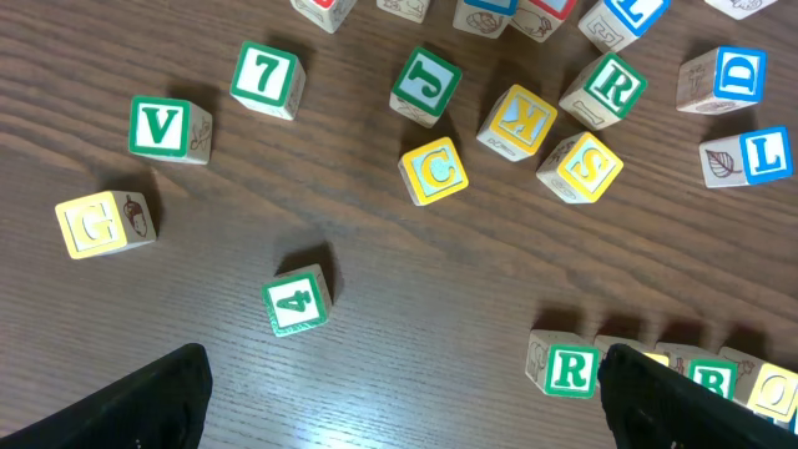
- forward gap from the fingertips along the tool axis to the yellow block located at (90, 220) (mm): 119
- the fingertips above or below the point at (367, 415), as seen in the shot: above
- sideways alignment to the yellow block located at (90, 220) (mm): left by 163
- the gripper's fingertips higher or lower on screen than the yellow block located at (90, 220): lower
